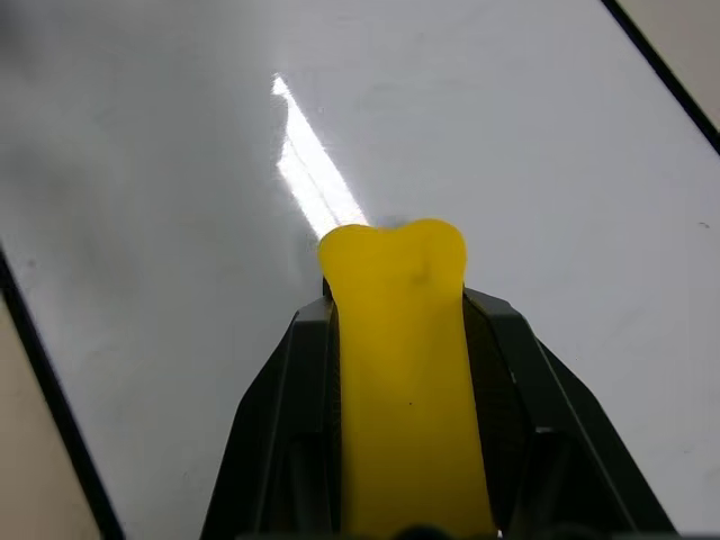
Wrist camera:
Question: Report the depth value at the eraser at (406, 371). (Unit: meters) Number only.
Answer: 0.083

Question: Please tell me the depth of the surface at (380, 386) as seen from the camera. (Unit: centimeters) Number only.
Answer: 8.1

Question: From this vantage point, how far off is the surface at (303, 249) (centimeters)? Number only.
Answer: 11.6

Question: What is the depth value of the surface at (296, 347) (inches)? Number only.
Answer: 2.8

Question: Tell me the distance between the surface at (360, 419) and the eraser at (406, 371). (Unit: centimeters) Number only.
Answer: 1.2

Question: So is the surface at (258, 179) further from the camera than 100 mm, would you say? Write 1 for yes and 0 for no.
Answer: 1

